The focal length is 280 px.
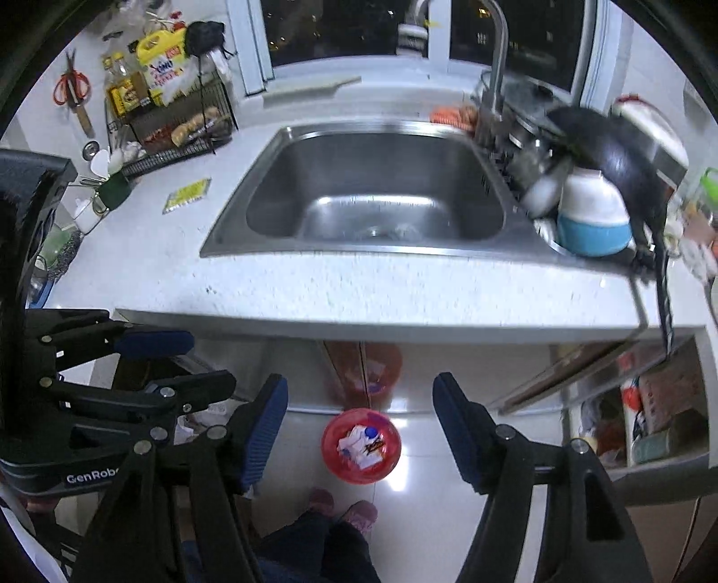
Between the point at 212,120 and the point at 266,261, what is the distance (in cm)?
52.2

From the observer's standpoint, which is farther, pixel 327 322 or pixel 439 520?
pixel 439 520

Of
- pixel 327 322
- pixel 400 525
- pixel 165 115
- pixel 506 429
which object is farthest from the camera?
pixel 400 525

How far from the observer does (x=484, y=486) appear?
0.07 m

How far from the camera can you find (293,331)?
0.978ft

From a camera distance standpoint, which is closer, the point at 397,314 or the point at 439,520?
the point at 397,314

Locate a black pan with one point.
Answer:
(619,160)

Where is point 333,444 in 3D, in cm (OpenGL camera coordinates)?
(-8.9, -43.1, -77.1)

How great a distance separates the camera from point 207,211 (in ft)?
1.29

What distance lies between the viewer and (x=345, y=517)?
2.258ft

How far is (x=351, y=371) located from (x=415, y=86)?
2.355ft

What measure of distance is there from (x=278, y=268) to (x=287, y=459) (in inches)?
31.92

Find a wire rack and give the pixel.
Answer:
(180, 130)

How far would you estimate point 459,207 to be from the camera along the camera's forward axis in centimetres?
53.6

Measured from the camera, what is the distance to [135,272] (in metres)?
0.33

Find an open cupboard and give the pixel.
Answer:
(650, 412)

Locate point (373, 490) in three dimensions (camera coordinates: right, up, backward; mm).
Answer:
(37, -640, -791)

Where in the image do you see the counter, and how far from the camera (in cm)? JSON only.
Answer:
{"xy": [360, 287], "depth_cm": 30.5}

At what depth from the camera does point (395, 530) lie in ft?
2.31

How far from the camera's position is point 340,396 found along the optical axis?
0.73 m

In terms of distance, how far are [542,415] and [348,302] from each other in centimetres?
105.0
